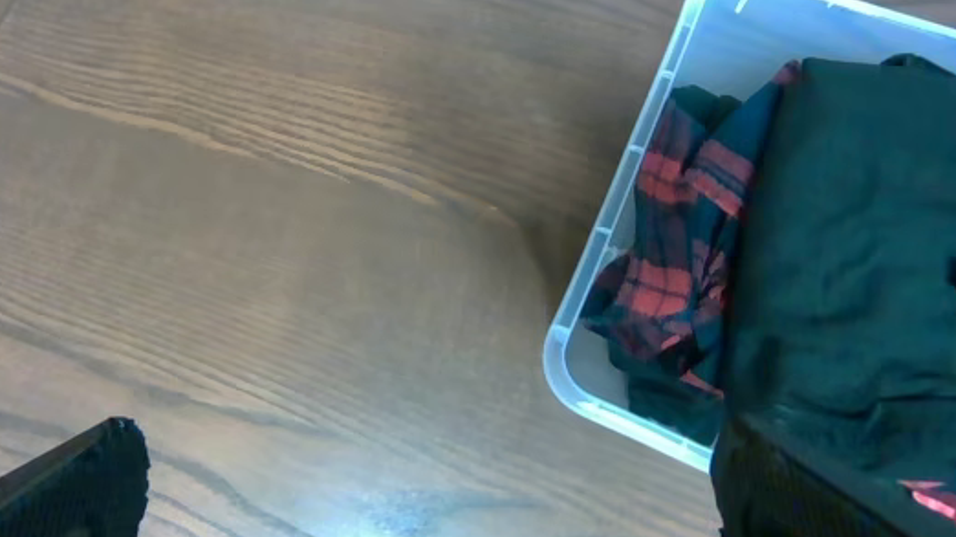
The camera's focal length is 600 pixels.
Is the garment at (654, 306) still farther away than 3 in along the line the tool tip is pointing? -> Yes.
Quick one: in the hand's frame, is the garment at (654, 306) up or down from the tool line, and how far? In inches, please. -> The gripper should go 3.6 in down.
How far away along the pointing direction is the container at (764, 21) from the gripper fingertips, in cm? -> Something like 31.3 cm.
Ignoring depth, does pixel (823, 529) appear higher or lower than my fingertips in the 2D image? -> In the 2D image, pixel (823, 529) appears lower than the fingertips.
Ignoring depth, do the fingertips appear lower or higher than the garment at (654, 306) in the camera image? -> In the camera image, the fingertips appear lower than the garment at (654, 306).
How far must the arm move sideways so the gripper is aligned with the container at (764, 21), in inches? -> 8.4 in to the right, roughly.
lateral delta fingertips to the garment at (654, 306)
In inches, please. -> Should be 4.8 in to the right.
